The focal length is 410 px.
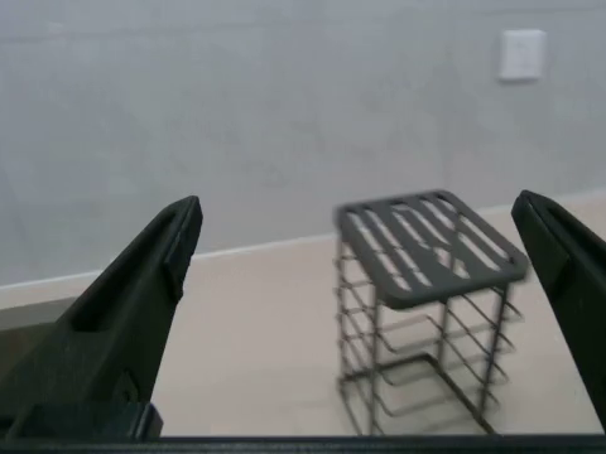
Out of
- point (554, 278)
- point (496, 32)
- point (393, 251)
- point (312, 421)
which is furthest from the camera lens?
point (496, 32)

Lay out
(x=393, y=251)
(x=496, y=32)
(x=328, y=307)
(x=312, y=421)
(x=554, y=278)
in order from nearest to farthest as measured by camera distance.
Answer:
(x=554, y=278)
(x=393, y=251)
(x=312, y=421)
(x=328, y=307)
(x=496, y=32)

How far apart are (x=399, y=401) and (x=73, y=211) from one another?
572 mm

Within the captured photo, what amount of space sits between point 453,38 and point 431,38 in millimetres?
41

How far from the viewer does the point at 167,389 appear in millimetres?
443

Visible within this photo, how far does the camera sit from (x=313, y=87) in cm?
67.1

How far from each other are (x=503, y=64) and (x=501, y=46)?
3.2 cm

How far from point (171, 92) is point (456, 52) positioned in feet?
1.56

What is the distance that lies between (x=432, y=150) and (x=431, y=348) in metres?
0.41

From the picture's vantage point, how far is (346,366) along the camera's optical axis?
449 mm

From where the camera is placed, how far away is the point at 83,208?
26.52 inches

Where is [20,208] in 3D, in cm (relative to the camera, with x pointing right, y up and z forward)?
(-43.7, 2.7, 65.8)

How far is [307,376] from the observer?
443mm

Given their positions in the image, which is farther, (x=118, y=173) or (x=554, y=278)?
(x=118, y=173)

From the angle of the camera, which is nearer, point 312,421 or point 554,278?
point 554,278

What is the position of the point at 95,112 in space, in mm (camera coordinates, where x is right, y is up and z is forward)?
(-310, 169, 631)

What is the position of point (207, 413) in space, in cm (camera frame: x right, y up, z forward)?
(-9.6, -18.8, 41.1)

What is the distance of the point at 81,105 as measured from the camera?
2.048 ft

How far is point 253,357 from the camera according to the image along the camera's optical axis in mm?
474

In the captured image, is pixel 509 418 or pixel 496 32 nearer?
pixel 509 418

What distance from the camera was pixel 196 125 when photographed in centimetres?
66.0

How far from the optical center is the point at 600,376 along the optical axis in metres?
0.08

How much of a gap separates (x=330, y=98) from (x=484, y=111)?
0.29 metres
